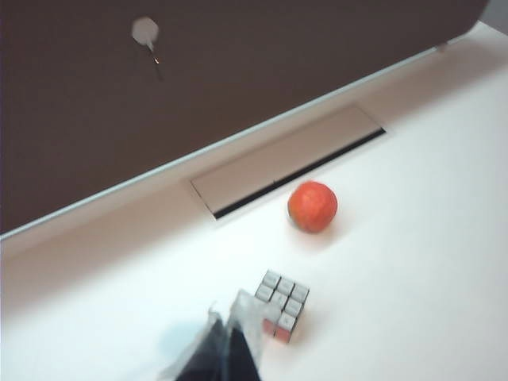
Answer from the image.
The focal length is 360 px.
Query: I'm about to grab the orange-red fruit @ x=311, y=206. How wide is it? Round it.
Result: about 7 centimetres
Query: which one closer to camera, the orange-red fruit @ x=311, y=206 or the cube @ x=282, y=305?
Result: the cube
